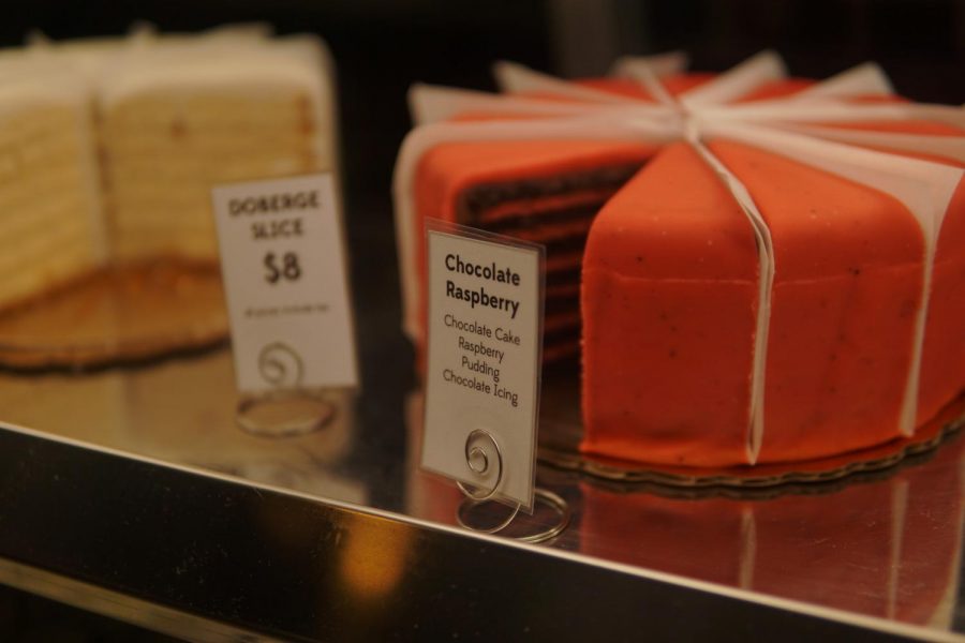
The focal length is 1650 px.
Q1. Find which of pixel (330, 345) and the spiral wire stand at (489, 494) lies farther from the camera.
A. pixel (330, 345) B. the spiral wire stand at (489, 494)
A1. A

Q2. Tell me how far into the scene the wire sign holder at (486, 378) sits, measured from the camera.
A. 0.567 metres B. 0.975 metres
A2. A

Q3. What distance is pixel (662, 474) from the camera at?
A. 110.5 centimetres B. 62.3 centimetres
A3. B

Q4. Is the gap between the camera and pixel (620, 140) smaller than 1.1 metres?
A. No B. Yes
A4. B

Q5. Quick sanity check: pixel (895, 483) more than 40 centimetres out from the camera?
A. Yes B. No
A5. A

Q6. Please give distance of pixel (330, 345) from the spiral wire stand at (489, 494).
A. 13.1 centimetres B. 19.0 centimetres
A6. A

